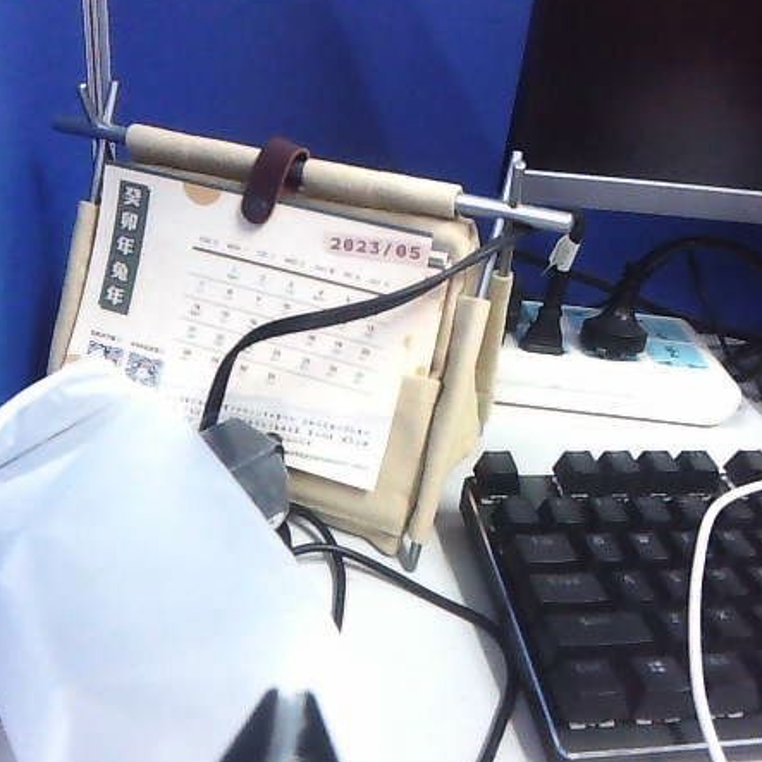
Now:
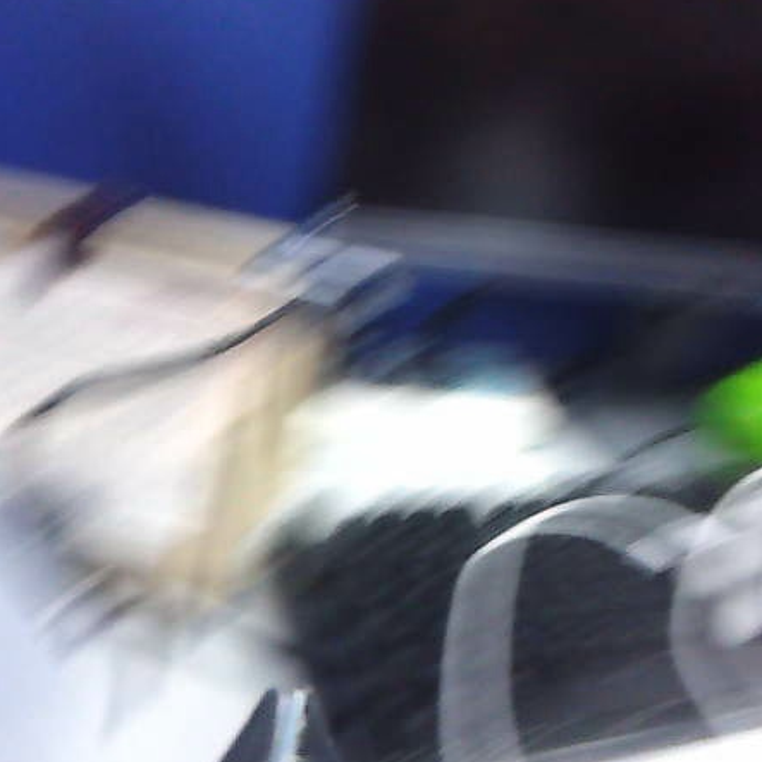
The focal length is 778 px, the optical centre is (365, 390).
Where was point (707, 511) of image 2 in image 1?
out of view
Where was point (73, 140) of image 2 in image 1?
[252, 95]
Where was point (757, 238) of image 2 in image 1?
out of view
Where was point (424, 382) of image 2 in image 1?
[598, 345]
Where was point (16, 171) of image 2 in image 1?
[198, 127]
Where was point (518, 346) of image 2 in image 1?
[701, 311]
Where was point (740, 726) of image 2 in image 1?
out of view
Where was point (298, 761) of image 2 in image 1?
on the gripper
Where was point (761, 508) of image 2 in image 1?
out of view
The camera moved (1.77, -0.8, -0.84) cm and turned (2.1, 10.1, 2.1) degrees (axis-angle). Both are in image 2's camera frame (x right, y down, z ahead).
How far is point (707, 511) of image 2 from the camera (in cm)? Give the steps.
In image 1: out of view, so can't triangulate
Depth ≈ 41.0 cm
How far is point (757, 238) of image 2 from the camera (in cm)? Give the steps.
In image 1: out of view, so can't triangulate
Depth ≈ 45.4 cm
